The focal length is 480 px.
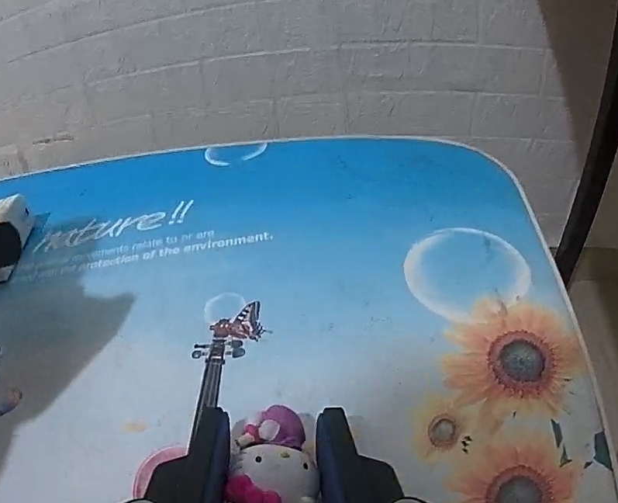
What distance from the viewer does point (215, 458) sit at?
0.095 meters

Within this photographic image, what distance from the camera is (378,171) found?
0.227 m

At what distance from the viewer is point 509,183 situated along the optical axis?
0.698 ft

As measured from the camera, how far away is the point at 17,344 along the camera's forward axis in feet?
0.540

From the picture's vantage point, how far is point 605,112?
1.683 feet

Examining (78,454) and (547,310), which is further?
(547,310)

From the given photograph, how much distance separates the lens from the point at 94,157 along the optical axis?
764mm

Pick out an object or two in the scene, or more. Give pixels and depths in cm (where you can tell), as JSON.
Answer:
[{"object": "table", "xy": [345, 244], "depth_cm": 19.0}, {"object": "tissue pack", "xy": [8, 213]}]

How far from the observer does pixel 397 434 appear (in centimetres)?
12.8

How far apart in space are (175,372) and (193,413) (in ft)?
0.058

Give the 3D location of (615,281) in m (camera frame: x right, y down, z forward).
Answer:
(0.657, 0.047, 0.861)

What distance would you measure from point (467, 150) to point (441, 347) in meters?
0.126

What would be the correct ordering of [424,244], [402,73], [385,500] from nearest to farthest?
[385,500] → [424,244] → [402,73]

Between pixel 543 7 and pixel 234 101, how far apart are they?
0.471 m

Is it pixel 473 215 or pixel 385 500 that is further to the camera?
pixel 473 215

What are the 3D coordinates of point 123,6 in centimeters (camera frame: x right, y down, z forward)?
(-25.3, -35.6, 57.5)

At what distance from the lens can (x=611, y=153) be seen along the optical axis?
1.784 ft

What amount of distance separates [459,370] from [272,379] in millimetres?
60
